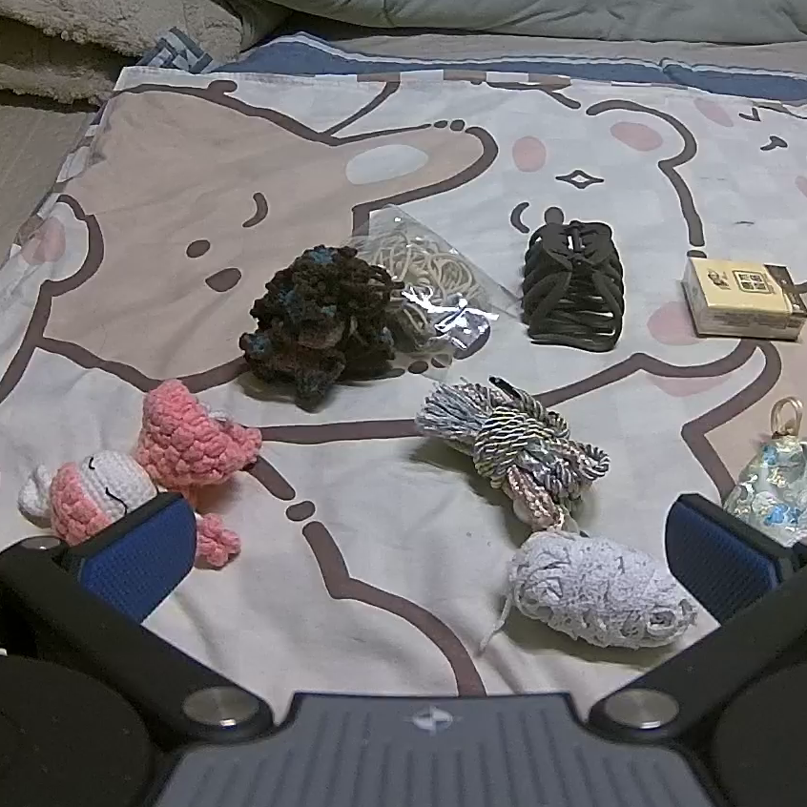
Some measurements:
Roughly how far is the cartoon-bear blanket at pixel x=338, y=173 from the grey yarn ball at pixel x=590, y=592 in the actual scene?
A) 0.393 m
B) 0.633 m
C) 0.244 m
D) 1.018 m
A)
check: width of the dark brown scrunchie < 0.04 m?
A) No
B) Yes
A)
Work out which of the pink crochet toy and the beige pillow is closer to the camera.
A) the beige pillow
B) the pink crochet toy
B)
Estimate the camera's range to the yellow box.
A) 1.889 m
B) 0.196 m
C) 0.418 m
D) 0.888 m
C)
